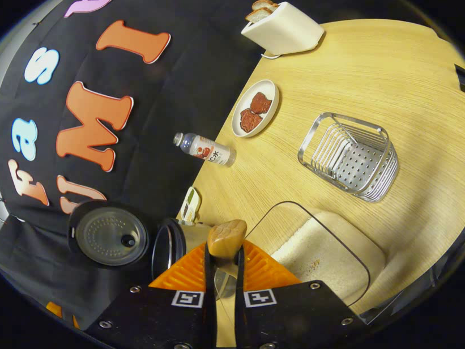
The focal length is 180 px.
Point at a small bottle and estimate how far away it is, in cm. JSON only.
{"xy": [205, 150], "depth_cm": 50.3}
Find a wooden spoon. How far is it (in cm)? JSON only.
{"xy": [225, 237], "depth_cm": 10.1}
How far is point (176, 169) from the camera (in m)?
0.811
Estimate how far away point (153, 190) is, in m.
0.826
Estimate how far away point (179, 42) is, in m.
0.545
